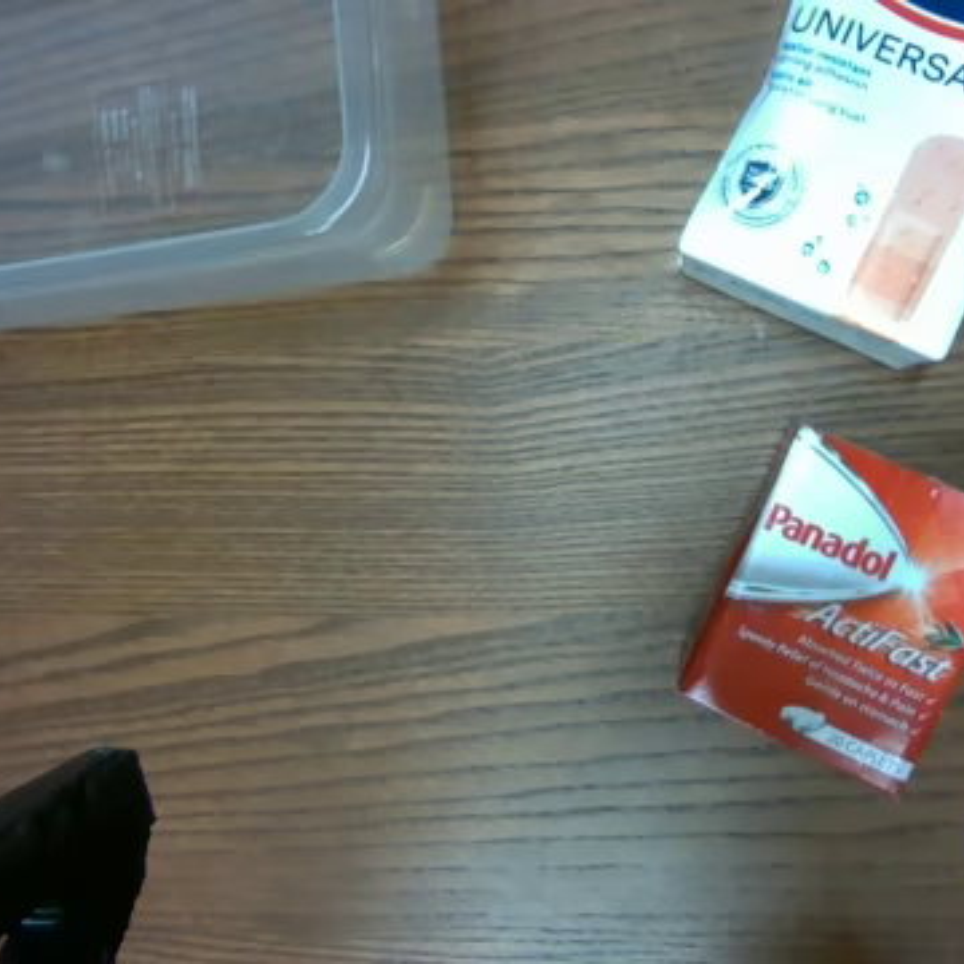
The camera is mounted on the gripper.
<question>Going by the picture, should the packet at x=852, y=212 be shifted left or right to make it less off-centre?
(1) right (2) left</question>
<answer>2</answer>
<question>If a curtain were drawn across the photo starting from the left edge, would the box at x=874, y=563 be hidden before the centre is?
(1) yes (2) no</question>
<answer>2</answer>
